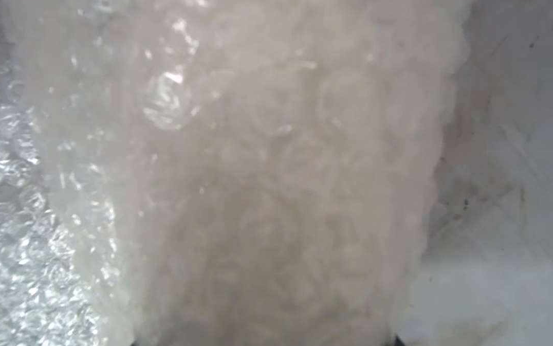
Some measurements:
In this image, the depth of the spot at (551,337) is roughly 0.137 meters.
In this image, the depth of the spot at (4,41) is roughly 0.117 meters.
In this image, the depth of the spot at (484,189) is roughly 0.126 meters.
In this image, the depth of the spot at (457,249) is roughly 0.131 meters.
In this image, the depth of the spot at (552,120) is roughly 0.120 meters.
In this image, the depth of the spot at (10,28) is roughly 0.116 meters.
